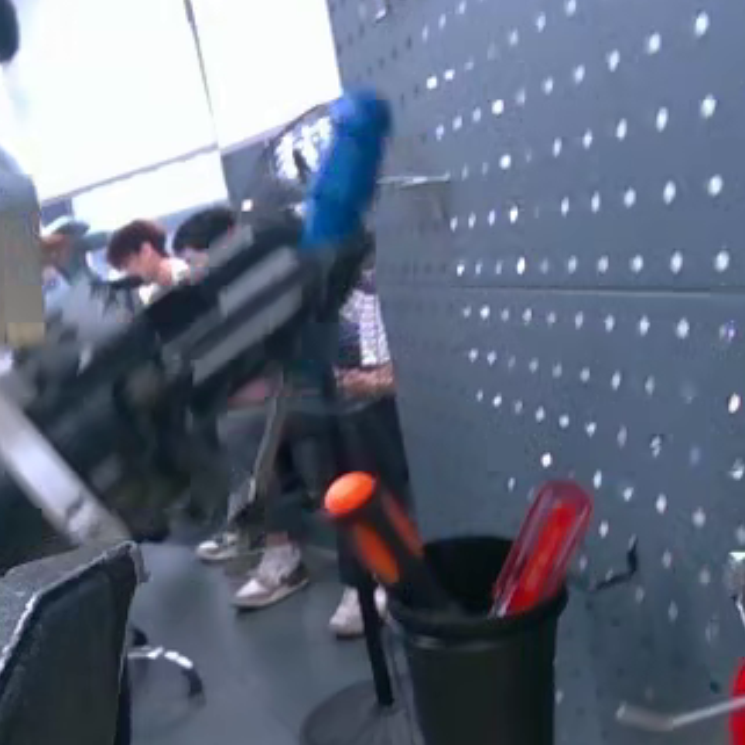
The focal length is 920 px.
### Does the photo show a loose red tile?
No.

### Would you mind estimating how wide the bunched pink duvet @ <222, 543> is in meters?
I can't spot any bunched pink duvet.

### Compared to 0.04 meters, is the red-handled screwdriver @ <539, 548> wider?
No.

